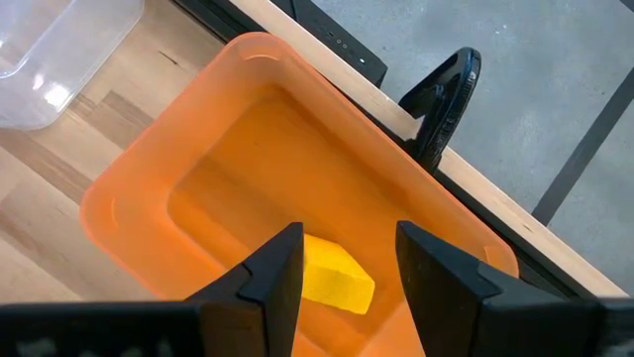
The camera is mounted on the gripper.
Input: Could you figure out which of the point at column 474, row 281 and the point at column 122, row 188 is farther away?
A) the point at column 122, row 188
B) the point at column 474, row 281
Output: A)
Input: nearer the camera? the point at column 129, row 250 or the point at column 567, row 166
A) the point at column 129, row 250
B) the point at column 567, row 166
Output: A)
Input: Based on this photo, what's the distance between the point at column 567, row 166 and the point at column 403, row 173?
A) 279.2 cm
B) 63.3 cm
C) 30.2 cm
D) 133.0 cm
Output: D)
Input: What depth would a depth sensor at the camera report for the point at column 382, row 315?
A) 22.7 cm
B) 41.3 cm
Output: A)
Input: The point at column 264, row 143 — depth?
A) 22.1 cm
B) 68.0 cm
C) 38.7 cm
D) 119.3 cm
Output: A)
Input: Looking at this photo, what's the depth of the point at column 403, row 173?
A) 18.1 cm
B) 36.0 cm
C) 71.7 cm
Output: A)
